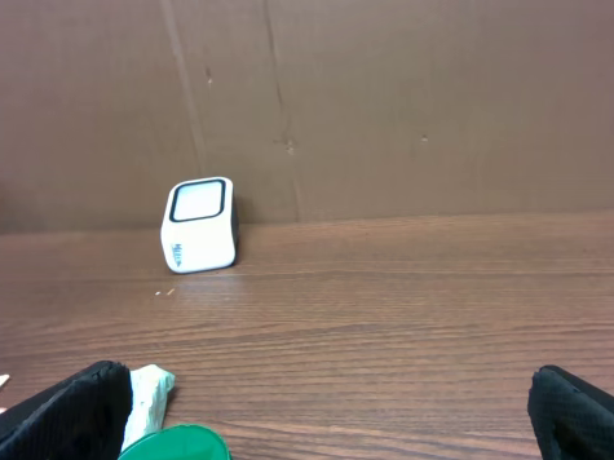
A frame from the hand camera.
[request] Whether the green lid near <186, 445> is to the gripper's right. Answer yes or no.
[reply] no
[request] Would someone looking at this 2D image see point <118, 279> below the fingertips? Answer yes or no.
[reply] no
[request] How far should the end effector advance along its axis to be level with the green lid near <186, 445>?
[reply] 7.0 cm
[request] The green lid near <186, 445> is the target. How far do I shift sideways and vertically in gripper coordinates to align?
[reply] 7.1 cm left, 11.0 cm down
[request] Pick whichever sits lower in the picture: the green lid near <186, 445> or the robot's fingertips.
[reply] the green lid near <186, 445>
